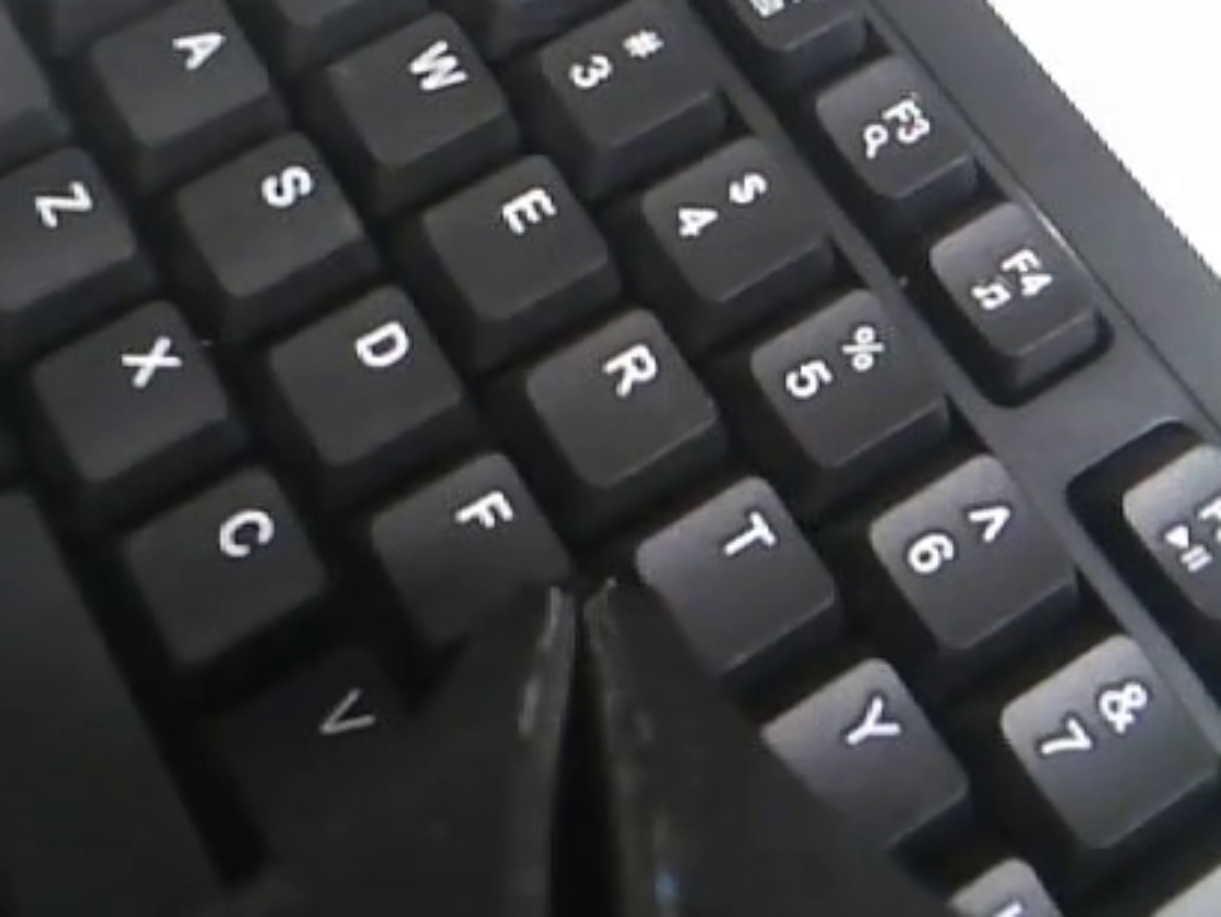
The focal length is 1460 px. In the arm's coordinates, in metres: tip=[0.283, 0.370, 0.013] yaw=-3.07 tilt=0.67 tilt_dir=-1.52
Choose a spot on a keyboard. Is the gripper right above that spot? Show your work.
Keyboard: pixel (355, 242)
Where the gripper would land: (574, 771)
Offset right in the picture ≈ -0.022 m
Offset up in the picture ≈ 0.049 m
Picture right, in the arm's axes = (cos(yaw), sin(yaw)) = (cos(-3.07), sin(-3.07)) = (-0.997, -0.072)
Picture up, in the arm's axes = (-sin(yaw), cos(yaw)) = (0.072, -0.997)
Move = offset right · picture right + offset up · picture up = -0.022 · (-0.997, -0.072) + 0.049 · (0.072, -0.997) = (0.025, -0.047) m
New position = tip + move = (0.283, 0.370) + (0.025, -0.047) = (0.308, 0.323) m
Distance to move = √(0.025² + (-0.047)²) = 0.053 m
Lined up (within 0.02 m)? 0.053 ≥ 0.02, so no
